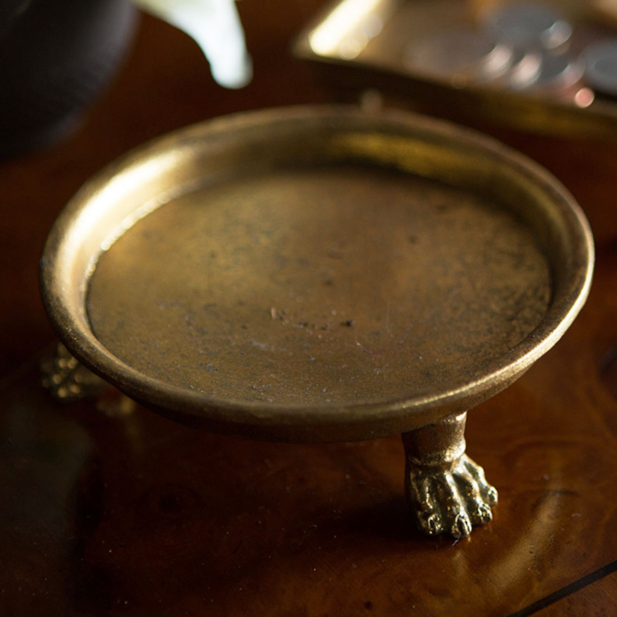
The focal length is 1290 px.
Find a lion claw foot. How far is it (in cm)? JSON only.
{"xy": [451, 497], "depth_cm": 27.2}
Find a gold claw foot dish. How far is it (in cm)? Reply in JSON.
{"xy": [323, 284], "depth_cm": 29.7}
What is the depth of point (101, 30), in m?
0.320
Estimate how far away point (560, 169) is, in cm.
37.2
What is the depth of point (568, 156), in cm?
37.7
